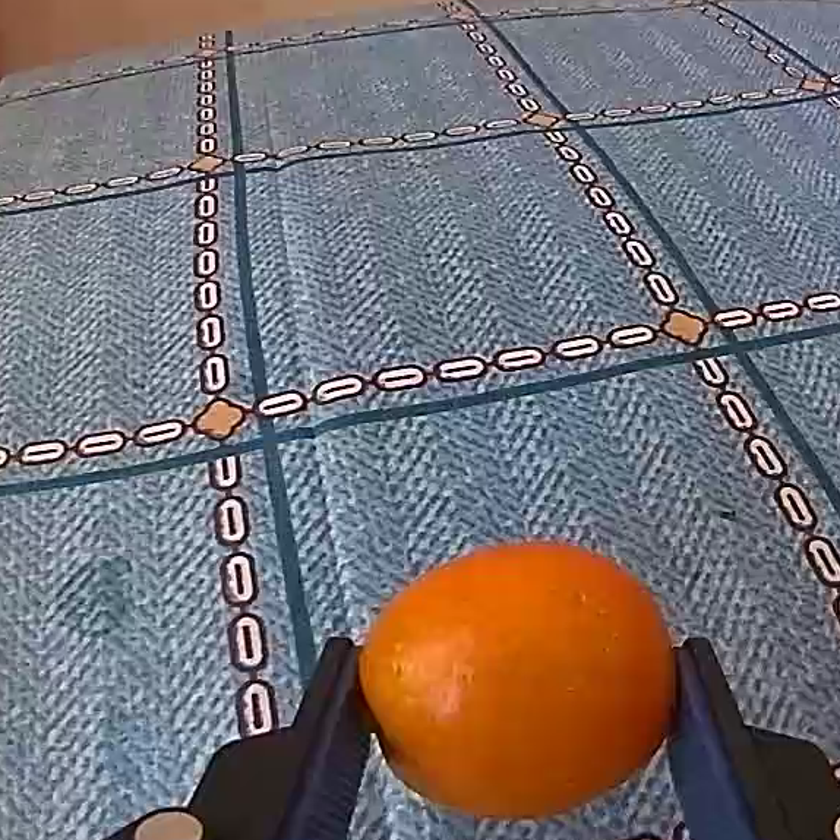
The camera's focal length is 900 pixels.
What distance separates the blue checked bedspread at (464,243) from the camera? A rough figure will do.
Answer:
About 27 cm.
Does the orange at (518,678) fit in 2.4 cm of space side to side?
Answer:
No.
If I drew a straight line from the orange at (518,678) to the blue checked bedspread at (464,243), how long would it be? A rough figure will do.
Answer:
About 19 cm.
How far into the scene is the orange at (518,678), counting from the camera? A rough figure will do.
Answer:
About 10 cm.
